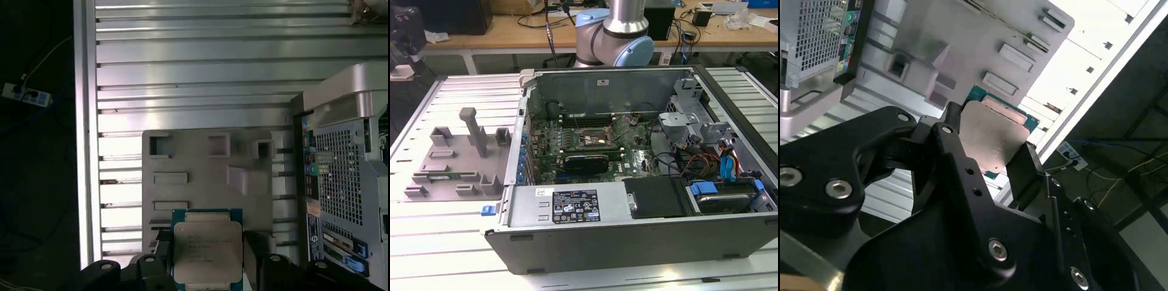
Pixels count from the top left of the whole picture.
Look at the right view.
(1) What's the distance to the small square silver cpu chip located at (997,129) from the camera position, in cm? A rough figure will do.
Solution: 15
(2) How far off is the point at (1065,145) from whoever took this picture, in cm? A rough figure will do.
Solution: 134
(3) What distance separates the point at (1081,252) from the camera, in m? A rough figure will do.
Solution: 0.08
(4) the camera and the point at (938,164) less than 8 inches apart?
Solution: Yes
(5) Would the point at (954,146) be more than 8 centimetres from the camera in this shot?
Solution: Yes
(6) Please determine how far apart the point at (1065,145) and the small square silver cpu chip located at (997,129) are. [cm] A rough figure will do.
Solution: 130
